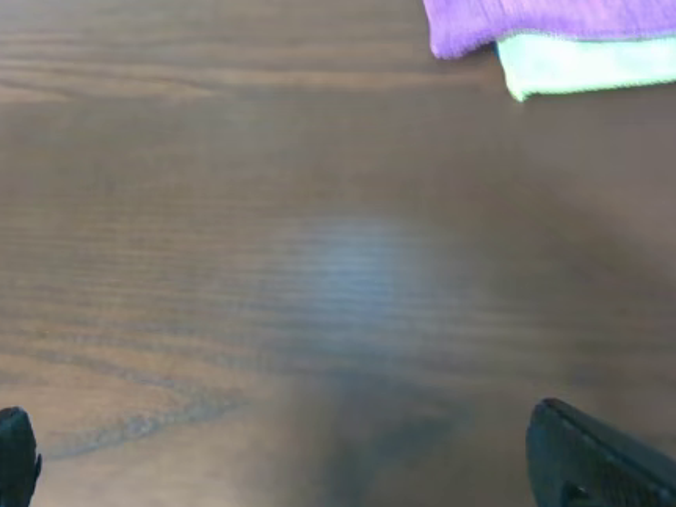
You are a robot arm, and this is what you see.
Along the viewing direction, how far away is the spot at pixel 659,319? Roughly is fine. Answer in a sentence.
The range from the camera to the spot at pixel 659,319 is 218 mm.
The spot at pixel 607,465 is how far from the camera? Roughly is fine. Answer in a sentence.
Relative to the camera, the spot at pixel 607,465 sits at a depth of 78 mm.
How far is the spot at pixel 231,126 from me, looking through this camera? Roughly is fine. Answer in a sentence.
From the lens, the spot at pixel 231,126 is about 282 mm away.
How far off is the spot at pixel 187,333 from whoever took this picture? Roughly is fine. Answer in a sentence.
From where the picture was taken, the spot at pixel 187,333 is about 217 mm away.
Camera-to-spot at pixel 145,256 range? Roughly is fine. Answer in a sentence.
Seen from the camera, the spot at pixel 145,256 lies at a depth of 238 mm.
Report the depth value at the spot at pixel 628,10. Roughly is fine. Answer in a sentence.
The photo places the spot at pixel 628,10 at a depth of 285 mm.
